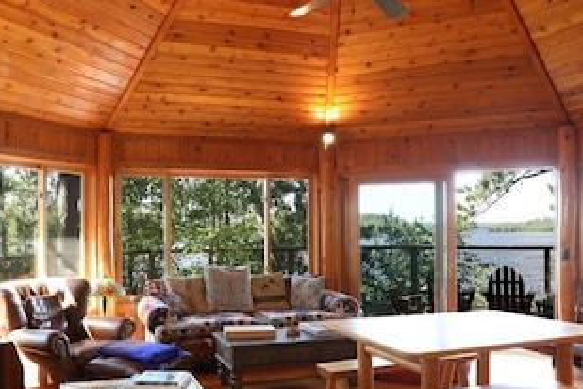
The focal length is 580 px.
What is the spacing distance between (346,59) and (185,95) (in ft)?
5.59

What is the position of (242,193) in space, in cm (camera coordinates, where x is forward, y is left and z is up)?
(695, 60, 0)

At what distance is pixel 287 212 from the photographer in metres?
7.07

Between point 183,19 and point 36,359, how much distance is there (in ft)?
10.5

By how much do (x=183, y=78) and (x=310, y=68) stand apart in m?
1.32

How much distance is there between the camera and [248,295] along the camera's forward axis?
612 centimetres

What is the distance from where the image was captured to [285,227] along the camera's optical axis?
7.06 metres

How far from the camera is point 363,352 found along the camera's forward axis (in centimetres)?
364

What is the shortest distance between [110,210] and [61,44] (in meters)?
1.99

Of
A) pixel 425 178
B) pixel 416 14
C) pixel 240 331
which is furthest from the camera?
pixel 425 178

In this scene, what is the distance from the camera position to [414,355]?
9.61 feet

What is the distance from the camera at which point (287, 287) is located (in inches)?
251

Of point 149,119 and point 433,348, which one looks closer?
point 433,348

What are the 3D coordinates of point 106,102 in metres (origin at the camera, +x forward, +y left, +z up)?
(5.94, 1.92, 0.94)

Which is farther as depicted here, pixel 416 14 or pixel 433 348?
pixel 416 14

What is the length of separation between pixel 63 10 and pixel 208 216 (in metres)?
2.94

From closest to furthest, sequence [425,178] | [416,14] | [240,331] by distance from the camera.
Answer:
[240,331], [416,14], [425,178]

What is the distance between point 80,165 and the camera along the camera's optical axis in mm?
6074

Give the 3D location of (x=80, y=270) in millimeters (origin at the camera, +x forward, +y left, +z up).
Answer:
(6089, 2281, -825)

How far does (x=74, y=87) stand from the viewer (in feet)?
17.9

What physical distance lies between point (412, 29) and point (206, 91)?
2136mm

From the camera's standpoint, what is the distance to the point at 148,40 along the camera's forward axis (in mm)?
5347

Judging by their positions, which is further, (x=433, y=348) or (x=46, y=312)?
(x=46, y=312)
